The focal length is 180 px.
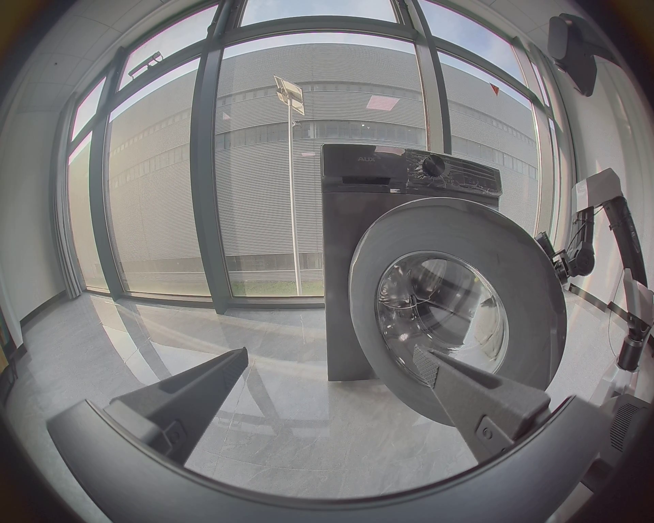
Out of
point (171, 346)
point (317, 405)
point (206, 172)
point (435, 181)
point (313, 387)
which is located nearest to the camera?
point (435, 181)

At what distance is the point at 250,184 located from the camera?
3.303 ft

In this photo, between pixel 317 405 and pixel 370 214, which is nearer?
pixel 370 214

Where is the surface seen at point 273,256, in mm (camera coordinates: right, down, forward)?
(-357, -36, 1154)

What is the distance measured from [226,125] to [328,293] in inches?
48.14

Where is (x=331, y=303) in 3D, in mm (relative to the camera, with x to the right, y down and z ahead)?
(15, 122, 508)

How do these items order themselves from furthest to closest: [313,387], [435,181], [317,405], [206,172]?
[206,172] → [313,387] → [317,405] → [435,181]

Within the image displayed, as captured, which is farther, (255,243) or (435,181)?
(255,243)

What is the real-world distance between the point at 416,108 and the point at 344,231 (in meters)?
1.15

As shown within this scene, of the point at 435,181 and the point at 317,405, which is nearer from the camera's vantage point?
the point at 435,181

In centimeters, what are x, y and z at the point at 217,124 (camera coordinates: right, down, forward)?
(-71.1, -90.0, 86.2)

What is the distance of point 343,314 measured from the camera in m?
0.52

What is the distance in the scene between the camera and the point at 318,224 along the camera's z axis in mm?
1088

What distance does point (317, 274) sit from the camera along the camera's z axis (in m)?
1.20

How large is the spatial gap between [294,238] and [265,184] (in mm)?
388

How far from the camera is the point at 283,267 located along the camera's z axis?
117.9 cm

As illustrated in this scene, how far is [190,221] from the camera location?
1.04 metres

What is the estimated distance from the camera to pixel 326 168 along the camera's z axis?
38.6 centimetres

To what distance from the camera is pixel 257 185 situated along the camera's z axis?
3.320ft

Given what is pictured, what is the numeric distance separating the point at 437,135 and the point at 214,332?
1.82m

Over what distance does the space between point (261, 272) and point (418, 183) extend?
1.08 m

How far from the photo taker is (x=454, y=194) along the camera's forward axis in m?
0.41

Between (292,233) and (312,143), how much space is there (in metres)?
0.57
